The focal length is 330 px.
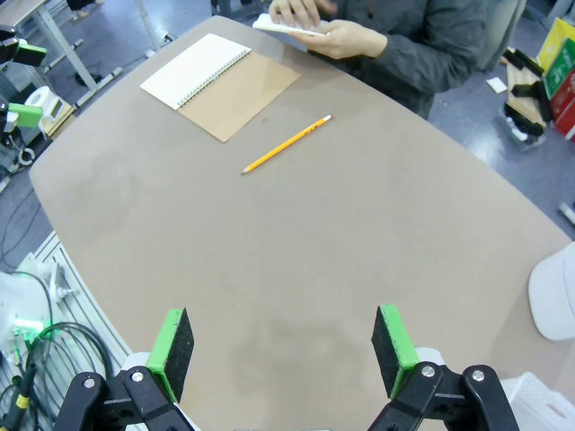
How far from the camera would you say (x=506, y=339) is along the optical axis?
37.3 centimetres

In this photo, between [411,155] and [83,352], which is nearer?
[411,155]

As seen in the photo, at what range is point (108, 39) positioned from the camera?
7.202 feet

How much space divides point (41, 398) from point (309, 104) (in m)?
0.83

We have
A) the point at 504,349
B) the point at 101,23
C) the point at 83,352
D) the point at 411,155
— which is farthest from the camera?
the point at 101,23

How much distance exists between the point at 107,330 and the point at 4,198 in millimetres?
1969

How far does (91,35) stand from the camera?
90.36 inches

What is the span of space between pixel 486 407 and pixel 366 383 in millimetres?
341

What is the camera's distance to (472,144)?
60.22 inches

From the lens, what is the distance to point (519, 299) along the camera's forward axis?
392mm

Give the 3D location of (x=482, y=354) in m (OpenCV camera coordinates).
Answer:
(0.270, 0.179, 0.370)

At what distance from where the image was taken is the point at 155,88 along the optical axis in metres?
0.60

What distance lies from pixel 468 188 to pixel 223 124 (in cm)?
42.5

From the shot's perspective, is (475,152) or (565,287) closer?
(565,287)

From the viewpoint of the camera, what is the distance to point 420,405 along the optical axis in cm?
7.5

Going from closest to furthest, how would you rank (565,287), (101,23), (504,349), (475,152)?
(565,287) < (504,349) < (475,152) < (101,23)

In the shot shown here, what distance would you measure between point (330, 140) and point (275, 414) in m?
0.41

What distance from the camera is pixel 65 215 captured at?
1.655ft

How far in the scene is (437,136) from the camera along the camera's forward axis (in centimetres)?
50.7

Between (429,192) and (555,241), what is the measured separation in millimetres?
253

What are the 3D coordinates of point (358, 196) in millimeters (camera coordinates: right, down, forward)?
(106, -42, 474)

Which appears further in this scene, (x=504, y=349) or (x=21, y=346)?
(x=21, y=346)

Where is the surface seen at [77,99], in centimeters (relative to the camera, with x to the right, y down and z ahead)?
(-152.3, -91.4, 190.5)
